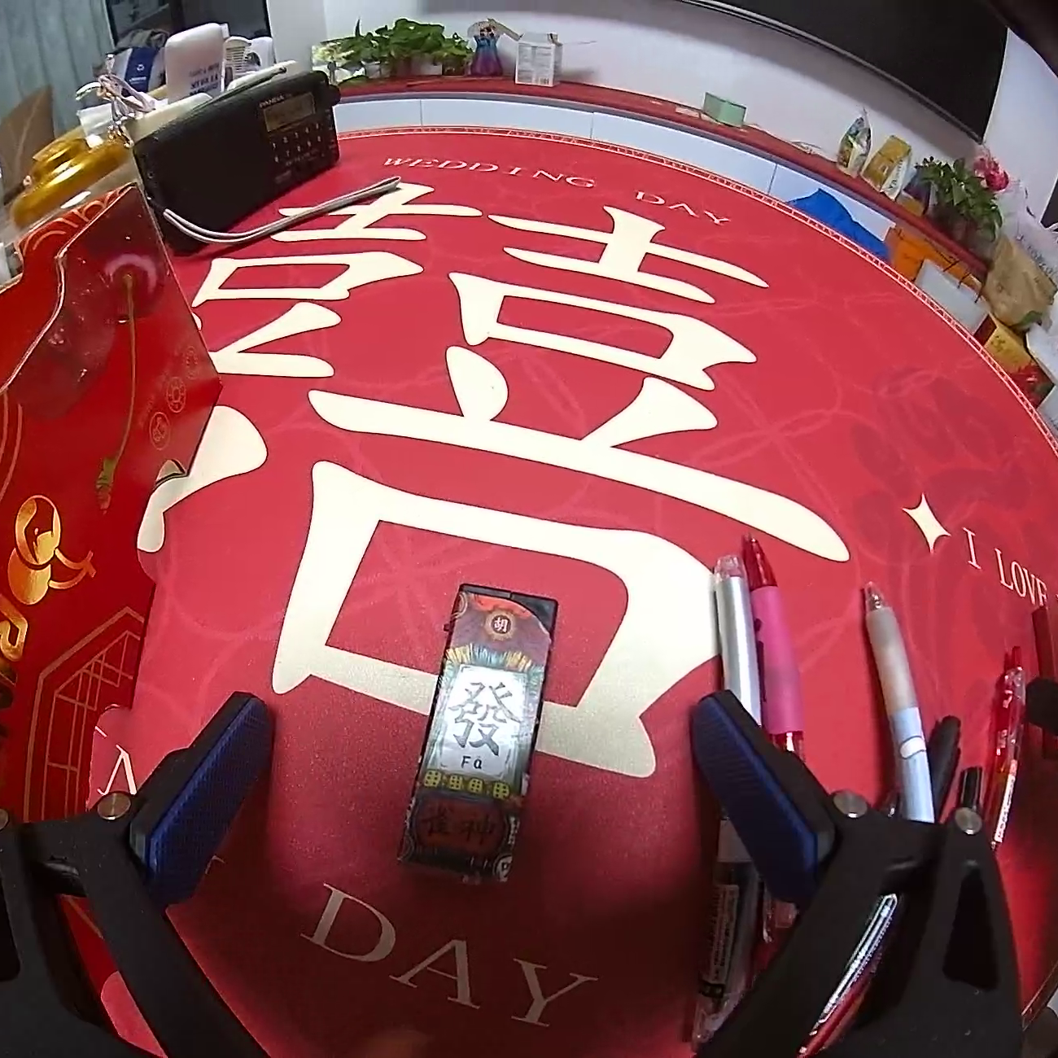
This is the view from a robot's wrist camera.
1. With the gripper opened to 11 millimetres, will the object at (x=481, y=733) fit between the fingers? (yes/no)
No
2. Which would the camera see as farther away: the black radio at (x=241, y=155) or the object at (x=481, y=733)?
The black radio
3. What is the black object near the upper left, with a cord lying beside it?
It is a portable radio with a small display and buttons.
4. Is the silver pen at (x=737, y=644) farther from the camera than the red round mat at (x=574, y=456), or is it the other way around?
The red round mat
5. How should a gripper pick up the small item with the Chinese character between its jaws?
Close gently on its long sides, then lift.
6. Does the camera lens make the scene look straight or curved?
The wide-angle lens makes the scene look curved, with strong distortion toward the edges.
